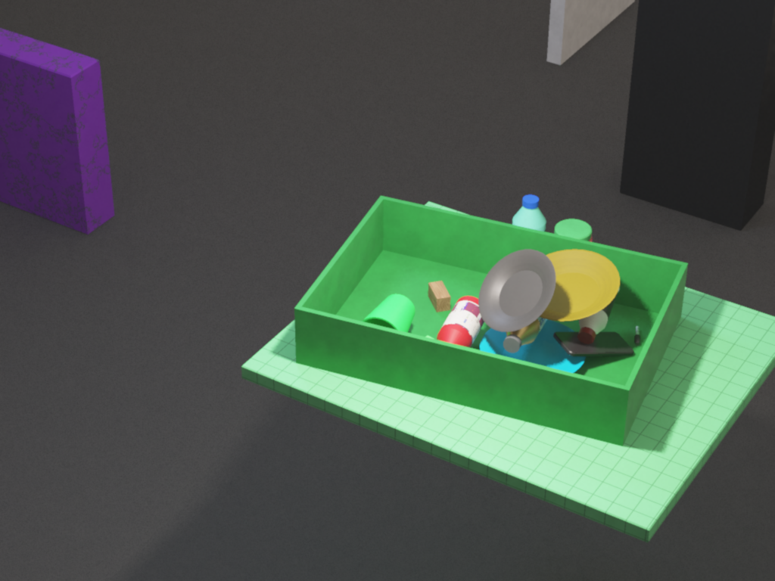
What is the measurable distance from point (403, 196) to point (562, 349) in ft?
6.18

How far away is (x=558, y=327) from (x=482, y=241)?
24.6cm

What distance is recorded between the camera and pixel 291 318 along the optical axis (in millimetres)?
4463

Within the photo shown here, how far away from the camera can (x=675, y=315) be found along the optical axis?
3152mm

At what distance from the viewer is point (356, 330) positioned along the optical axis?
3.00 meters

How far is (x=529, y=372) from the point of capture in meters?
2.91

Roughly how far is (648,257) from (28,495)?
1.56 m

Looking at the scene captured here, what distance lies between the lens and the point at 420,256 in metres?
3.36

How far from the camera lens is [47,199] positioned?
4.79 m

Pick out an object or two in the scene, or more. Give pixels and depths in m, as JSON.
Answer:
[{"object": "block", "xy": [439, 296], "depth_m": 3.210}, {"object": "bottle", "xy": [462, 323], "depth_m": 3.047}]

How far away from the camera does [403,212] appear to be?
3.32 meters

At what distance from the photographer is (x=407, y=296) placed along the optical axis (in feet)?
10.71

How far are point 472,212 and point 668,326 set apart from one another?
1.82 metres

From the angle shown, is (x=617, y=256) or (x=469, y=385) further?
(x=617, y=256)

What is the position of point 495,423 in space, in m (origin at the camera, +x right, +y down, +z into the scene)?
(0.184, 0.226, 2.966)

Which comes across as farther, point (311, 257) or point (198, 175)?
point (198, 175)

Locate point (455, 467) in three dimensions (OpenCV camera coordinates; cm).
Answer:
(15.7, 40.6, 399.1)

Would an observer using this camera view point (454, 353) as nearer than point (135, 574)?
Yes
